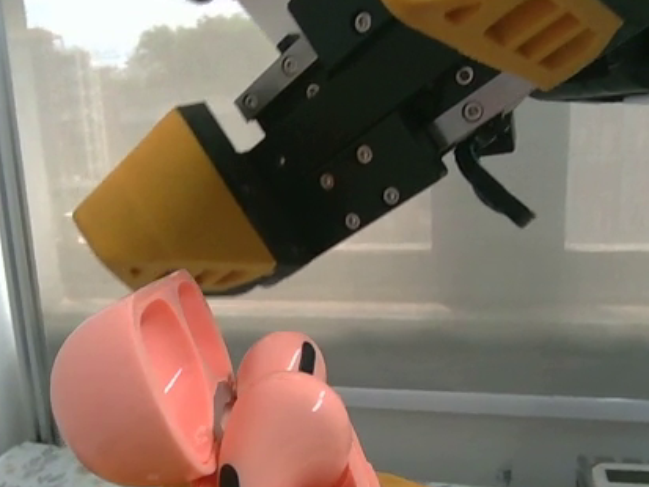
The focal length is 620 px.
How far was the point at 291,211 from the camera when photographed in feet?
0.672

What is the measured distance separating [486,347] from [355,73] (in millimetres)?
667

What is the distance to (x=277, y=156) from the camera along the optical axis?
203 mm

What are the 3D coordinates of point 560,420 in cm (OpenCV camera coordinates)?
(29.6, 22.4, 79.2)

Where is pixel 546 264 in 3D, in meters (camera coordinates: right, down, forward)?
(0.267, 0.027, 0.772)

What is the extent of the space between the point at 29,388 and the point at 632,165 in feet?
2.728

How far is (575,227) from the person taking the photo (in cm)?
76.1

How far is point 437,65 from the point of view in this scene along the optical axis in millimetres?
174

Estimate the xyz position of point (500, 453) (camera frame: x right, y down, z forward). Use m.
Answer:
(0.229, 0.274, 0.810)

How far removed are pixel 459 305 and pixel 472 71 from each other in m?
0.643

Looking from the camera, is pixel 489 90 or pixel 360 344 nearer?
pixel 489 90

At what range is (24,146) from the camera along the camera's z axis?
33.28 inches

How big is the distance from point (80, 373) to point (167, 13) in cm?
80.3

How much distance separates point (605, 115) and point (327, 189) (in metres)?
0.639

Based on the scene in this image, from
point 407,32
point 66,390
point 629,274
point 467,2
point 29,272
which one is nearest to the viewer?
point 66,390

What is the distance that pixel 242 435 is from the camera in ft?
0.215

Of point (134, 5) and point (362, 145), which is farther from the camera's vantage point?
point (134, 5)

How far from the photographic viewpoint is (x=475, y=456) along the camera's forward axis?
0.817 m

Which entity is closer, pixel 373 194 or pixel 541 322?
pixel 373 194

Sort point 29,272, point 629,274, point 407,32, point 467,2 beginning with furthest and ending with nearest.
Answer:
point 29,272 > point 629,274 > point 407,32 > point 467,2

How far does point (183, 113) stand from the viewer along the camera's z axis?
0.612ft

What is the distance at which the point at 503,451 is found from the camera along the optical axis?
2.657 feet

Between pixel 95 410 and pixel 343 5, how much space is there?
14.5cm
